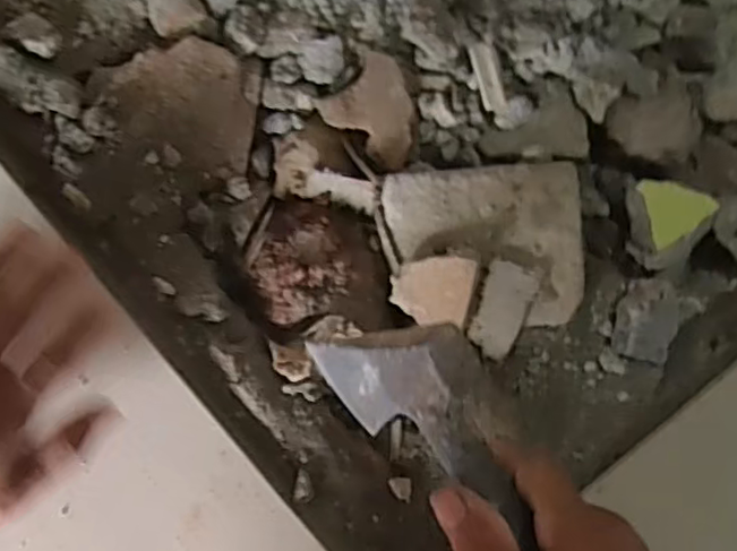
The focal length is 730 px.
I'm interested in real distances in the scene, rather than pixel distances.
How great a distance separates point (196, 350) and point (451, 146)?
0.194 meters

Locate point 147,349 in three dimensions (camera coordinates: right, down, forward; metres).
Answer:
(-0.116, 0.039, 0.385)

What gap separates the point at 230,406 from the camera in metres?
0.403

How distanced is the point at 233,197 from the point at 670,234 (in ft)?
0.850

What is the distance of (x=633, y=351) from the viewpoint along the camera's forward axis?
1.478 ft

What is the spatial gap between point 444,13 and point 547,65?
0.074m

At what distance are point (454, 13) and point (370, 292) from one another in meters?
0.173

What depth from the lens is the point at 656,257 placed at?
1.444ft

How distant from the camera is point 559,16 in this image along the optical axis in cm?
44.5

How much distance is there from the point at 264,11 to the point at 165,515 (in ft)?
0.934

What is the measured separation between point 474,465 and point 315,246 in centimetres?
16.8

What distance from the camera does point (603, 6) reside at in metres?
0.451

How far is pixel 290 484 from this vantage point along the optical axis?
402mm

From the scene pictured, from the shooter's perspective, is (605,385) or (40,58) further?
(605,385)

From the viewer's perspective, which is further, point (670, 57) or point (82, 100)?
point (670, 57)

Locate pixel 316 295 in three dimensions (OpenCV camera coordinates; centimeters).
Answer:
(-3.0, 1.2, 41.7)

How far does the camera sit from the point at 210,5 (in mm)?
411

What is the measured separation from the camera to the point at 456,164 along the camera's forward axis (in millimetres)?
445

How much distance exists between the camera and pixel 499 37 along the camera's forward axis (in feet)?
1.449

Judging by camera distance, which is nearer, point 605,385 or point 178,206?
point 178,206

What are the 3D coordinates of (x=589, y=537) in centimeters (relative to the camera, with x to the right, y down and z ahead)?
(8.7, 10.3, 28.7)
